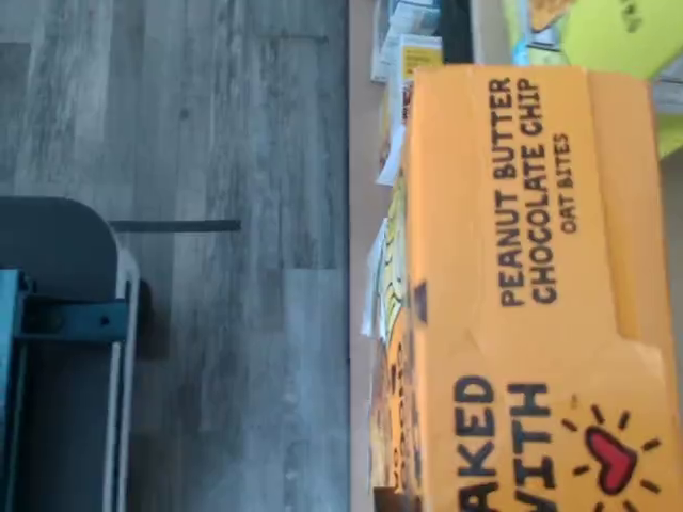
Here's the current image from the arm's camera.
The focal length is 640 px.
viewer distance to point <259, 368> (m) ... 0.976
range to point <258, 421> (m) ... 0.956
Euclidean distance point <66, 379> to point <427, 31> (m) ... 0.643
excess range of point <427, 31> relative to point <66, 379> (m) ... 0.264
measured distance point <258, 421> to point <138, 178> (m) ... 0.434
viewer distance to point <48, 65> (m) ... 1.083
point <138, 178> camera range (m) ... 1.043
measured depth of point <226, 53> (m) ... 1.114
